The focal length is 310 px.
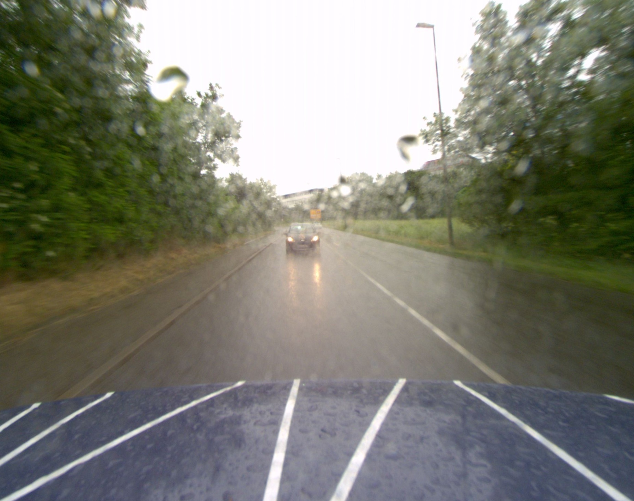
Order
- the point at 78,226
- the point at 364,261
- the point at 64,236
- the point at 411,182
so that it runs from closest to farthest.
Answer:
the point at 64,236
the point at 78,226
the point at 364,261
the point at 411,182

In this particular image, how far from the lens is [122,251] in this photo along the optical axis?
9.28 meters

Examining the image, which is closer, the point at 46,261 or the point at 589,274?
the point at 46,261

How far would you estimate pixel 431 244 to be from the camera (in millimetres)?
16216

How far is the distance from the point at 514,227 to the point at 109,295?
49.2 ft

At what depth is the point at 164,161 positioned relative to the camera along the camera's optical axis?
1097 cm

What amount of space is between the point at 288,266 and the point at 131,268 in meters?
5.25

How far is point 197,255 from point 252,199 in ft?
93.1

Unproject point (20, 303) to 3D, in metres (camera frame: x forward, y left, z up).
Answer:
(5.41, 5.39, -0.96)

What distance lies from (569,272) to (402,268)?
4155 mm

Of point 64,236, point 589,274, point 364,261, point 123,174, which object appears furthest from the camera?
point 364,261

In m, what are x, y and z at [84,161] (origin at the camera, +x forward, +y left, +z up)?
(7.00, 5.61, 2.14)

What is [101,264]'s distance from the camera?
27.6ft

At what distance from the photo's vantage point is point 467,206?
13.4 metres

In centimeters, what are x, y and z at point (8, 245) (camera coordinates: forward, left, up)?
(568, 599, 9)

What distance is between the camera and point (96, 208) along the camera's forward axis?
7583mm

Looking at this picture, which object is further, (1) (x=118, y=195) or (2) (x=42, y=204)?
(1) (x=118, y=195)

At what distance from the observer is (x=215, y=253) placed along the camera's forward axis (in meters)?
16.2

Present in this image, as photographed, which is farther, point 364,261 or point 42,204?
point 364,261

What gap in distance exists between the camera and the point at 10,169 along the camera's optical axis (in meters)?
5.28

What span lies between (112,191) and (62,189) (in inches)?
73.1

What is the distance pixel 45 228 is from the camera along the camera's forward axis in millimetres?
5673

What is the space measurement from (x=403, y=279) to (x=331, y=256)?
18.6ft
